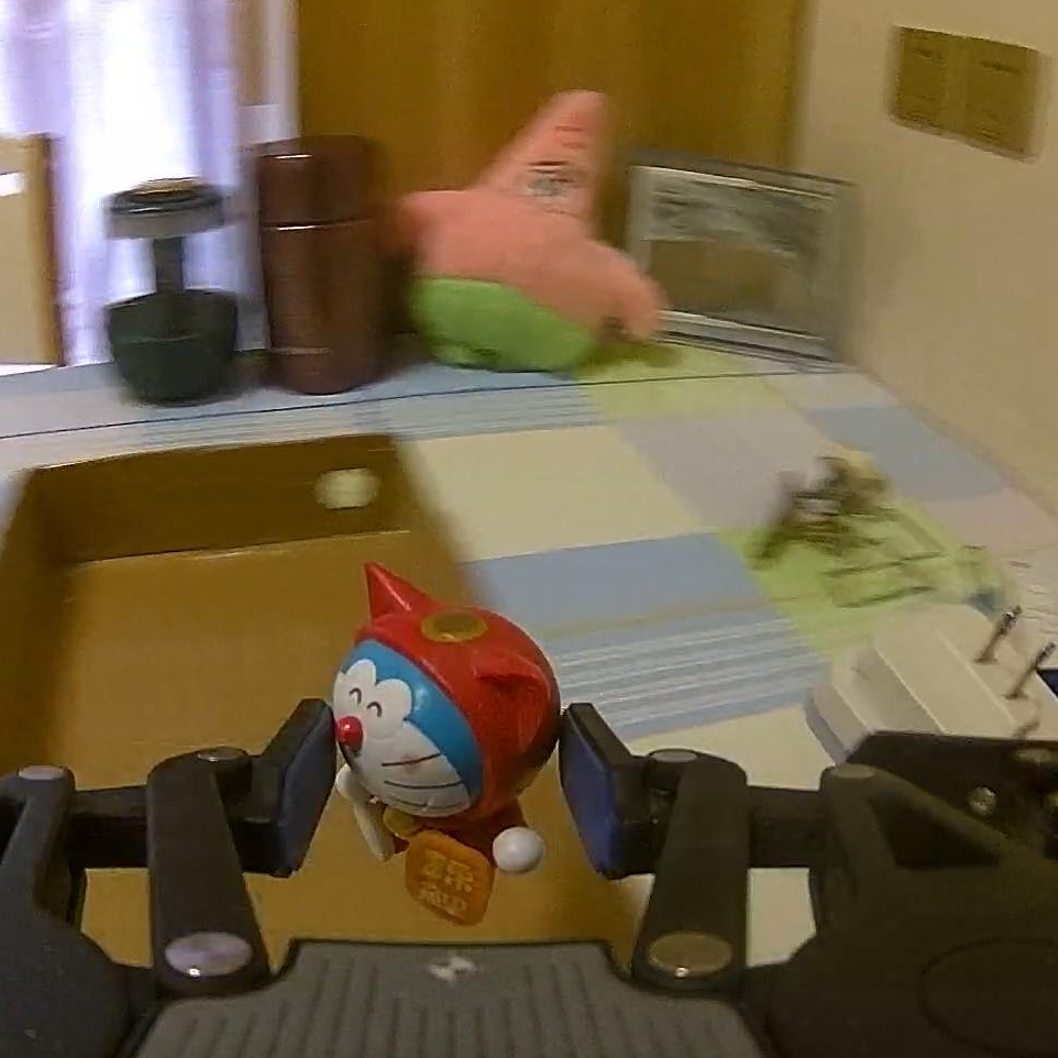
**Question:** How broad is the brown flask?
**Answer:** about 100 mm

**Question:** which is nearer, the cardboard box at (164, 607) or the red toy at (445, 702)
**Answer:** the red toy

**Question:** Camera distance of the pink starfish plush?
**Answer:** about 602 mm

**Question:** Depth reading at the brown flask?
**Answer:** about 564 mm

